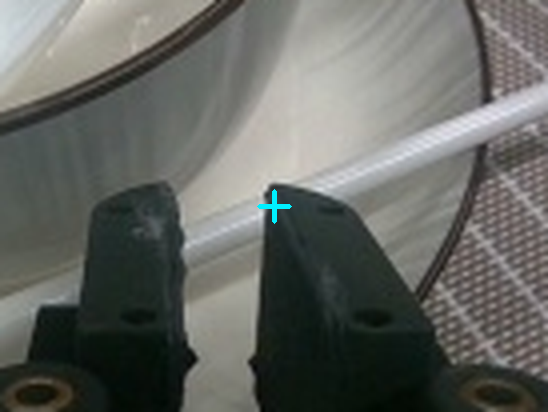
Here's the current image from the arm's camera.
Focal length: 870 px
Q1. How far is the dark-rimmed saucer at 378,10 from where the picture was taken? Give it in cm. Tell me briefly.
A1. The estimated depth of the dark-rimmed saucer at 378,10 from the camera is 17.6 cm.

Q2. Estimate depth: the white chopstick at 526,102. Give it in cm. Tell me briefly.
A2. In camera coordinates, the white chopstick at 526,102 has a depth of 14.8 cm.

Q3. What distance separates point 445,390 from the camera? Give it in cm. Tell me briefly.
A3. From the viewpoint of this photo, point 445,390 is 7.4 cm away.

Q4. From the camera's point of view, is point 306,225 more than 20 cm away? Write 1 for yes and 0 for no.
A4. 0

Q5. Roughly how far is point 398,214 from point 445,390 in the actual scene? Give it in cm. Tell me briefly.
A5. Straight-line distance, point 398,214 to point 445,390: 6.7 cm.

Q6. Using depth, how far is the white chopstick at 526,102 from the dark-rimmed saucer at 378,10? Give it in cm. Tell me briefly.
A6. The distance from the white chopstick at 526,102 to the dark-rimmed saucer at 378,10 is 4.1 cm.

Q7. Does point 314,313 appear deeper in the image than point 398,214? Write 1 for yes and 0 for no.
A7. 0

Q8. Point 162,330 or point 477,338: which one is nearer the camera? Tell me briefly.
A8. Of point 162,330 and point 477,338, the shallower in depth is point 162,330.

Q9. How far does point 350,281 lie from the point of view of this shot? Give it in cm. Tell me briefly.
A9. From where the picture was taken, point 350,281 is about 8.2 cm away.

